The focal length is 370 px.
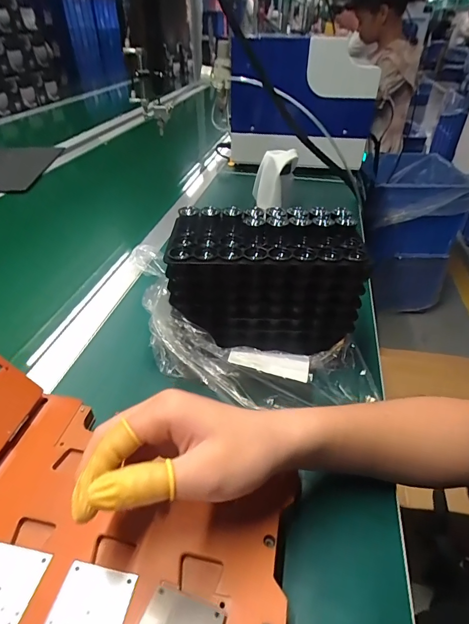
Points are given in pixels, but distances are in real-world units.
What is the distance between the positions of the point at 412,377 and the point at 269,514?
77.2 centimetres

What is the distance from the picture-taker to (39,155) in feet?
3.391

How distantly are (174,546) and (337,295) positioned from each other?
25.2 centimetres

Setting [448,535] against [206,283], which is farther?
[448,535]

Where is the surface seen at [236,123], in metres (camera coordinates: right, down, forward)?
(0.004, -0.481, 0.933)

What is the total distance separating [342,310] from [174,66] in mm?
2585

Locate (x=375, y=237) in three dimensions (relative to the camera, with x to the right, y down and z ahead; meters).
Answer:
(0.530, -0.281, 1.379)

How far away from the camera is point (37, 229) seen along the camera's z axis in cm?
109.1

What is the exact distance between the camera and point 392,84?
1335mm

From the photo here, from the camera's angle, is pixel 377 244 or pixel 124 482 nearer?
pixel 124 482

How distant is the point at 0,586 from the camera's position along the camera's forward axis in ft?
0.754

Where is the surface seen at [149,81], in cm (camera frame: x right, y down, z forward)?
(-16.4, -44.3, 70.4)

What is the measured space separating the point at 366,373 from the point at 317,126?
555 millimetres

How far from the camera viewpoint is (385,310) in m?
1.617

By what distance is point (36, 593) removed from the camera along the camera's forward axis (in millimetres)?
228

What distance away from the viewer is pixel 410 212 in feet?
4.285

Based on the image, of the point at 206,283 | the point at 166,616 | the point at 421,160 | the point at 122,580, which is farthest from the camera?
the point at 421,160

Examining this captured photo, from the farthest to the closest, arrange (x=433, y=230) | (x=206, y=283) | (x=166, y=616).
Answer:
(x=433, y=230)
(x=206, y=283)
(x=166, y=616)

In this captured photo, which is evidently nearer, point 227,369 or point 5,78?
point 227,369

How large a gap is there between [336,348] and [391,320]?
1354 mm

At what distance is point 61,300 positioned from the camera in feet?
3.843

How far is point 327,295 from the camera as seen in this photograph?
361 mm

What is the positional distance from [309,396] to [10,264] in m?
1.016
